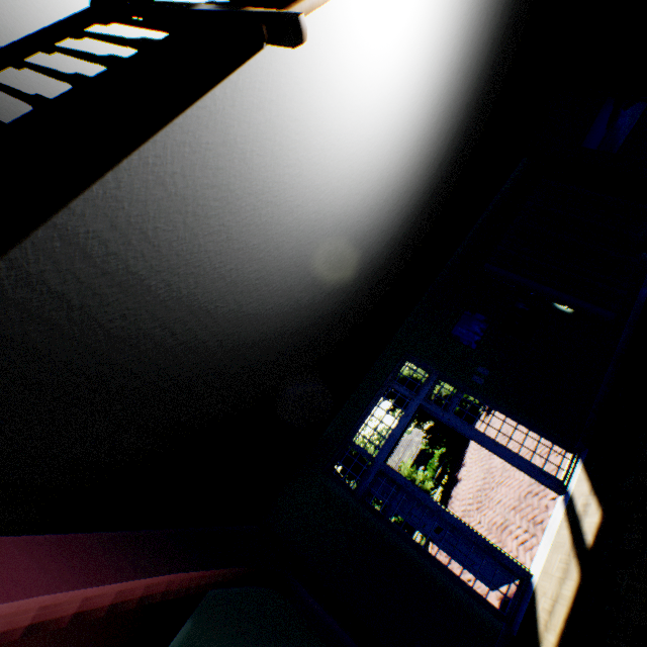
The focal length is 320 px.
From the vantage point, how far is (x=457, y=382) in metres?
5.48

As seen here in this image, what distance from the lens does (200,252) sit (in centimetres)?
168

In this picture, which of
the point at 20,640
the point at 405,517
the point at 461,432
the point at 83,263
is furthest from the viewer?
the point at 405,517

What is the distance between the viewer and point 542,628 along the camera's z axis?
3361mm

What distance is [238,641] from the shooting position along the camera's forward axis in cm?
411

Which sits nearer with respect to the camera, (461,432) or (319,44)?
(319,44)

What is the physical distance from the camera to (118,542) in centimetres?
213

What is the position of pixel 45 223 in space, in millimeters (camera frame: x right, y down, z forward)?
(-955, -343, 1113)

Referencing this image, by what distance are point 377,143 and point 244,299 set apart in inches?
63.3

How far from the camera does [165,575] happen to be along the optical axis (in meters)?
2.20

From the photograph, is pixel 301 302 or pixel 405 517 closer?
pixel 301 302

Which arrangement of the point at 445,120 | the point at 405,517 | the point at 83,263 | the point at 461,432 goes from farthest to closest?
the point at 405,517 → the point at 461,432 → the point at 445,120 → the point at 83,263

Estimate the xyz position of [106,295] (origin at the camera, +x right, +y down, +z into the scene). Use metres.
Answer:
(-0.94, -0.12, 1.40)

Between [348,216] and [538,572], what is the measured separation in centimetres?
484

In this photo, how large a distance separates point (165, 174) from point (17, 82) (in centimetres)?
355

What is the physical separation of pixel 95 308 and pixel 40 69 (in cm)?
121

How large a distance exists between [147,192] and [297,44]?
0.88 meters

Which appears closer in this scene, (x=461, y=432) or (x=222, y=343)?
(x=222, y=343)

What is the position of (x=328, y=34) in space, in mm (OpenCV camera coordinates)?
(23, -1489, 1669)

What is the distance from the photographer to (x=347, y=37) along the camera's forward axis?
178 centimetres

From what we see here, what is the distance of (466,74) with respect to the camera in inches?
126

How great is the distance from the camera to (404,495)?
515cm

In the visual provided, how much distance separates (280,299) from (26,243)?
5.03 ft
